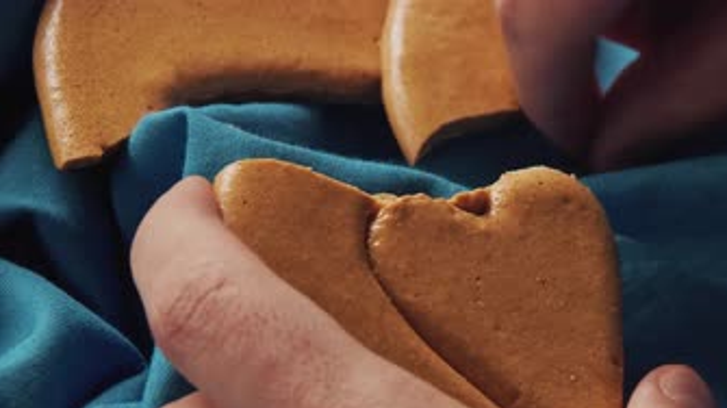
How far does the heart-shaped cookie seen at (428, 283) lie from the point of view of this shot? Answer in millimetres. 391
